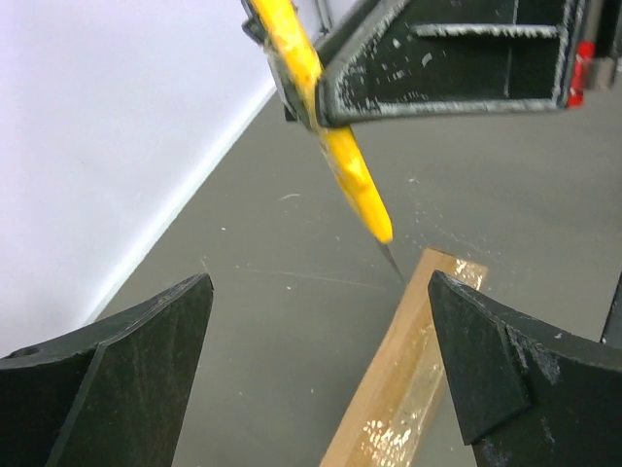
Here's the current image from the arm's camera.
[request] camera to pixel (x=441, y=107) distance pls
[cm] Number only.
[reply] 12
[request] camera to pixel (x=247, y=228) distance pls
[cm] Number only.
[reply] 69
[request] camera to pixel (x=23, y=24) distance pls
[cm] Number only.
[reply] 50
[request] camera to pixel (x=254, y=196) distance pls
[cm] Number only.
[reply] 73
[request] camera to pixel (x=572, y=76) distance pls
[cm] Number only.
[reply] 12
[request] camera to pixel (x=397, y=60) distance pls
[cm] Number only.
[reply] 11
